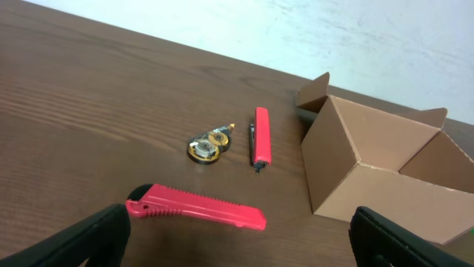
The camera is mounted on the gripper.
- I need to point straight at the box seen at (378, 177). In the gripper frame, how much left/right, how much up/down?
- Right 15 centimetres, then down 8 centimetres.
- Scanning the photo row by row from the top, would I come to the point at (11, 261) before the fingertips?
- No.
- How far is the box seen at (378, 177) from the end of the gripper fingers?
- Approximately 22 centimetres.
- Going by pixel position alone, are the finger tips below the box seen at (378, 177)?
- Yes.
